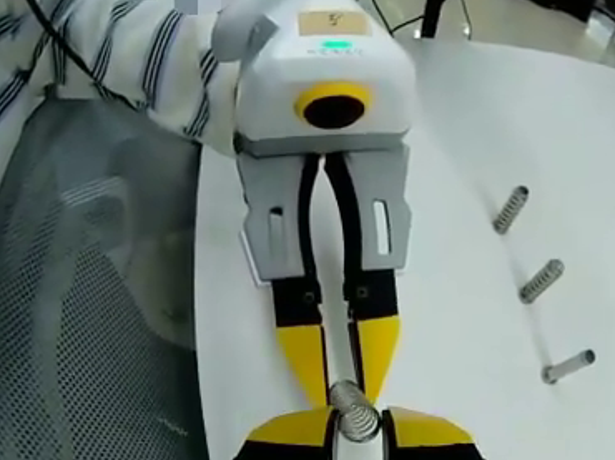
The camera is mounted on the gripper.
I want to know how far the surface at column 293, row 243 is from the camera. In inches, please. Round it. 6
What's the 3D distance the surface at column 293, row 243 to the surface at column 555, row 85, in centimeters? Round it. 61
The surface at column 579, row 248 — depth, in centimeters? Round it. 29
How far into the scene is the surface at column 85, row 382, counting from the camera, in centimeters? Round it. 19
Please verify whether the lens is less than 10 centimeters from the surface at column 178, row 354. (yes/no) no
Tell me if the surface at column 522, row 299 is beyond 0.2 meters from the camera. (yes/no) yes
